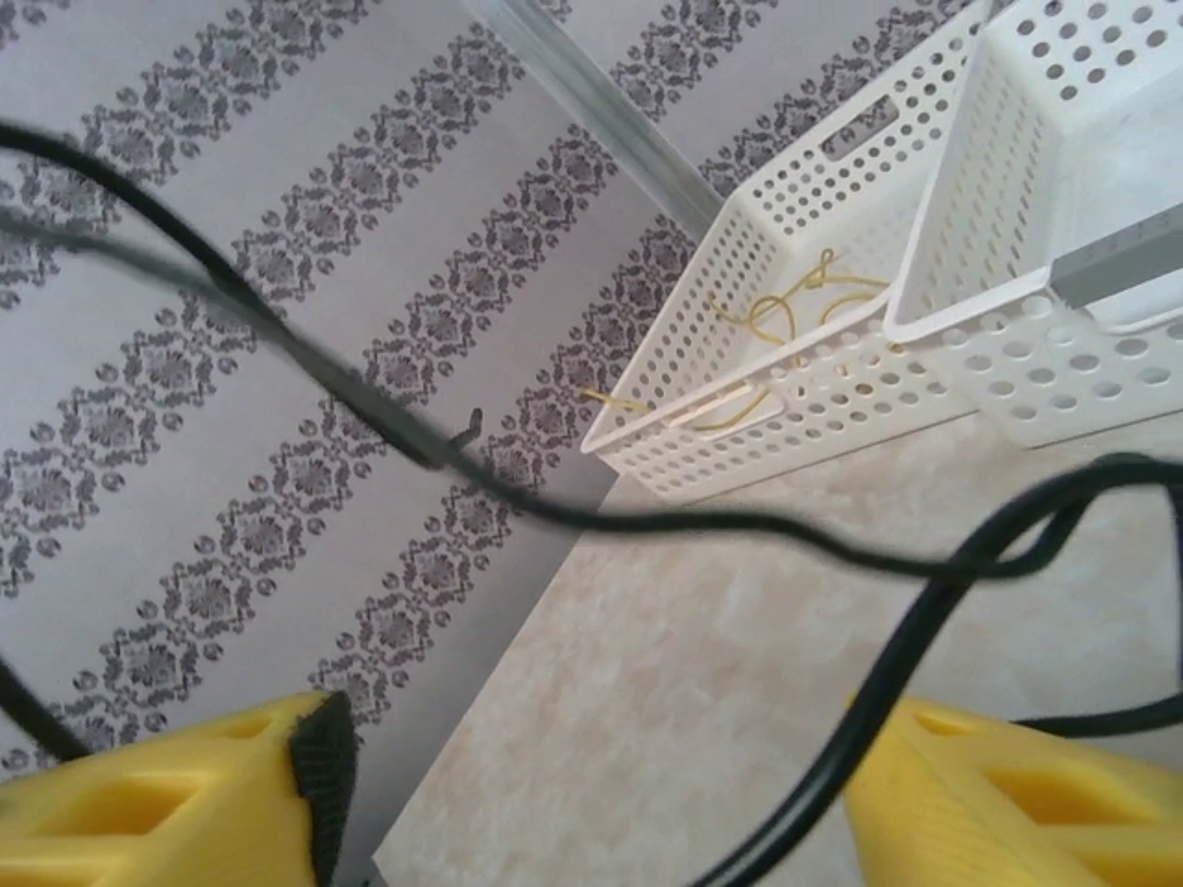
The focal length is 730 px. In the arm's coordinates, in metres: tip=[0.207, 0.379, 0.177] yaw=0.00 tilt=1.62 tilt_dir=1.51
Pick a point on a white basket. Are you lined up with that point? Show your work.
White basket: at (1048, 328)
Spot straight below the gripper: below the image
Offset right in the image ≈ 0.118 m
Offset up in the image ≈ 0.166 m
Image right, in the arm's axes = (cos(yaw), sin(yaw)) = (cos(0.00), sin(0.00)) = (1.000, 0.000)
Image up, in the arm's axes = (-sin(yaw), cos(yaw)) = (0.000, 1.000)
Move = offset right × image right + offset up × image up = 0.118 × (1.000, 0.000) + 0.166 × (0.000, 1.000) = (0.118, 0.166) m
Target = tip + move = (0.207, 0.379) + (0.118, 0.166) = (0.325, 0.545) m
Distance to move = √(0.118² + 0.166²) = 0.204 m
Lined up (within 0.02 m)? 0.204 ≥ 0.02, so no
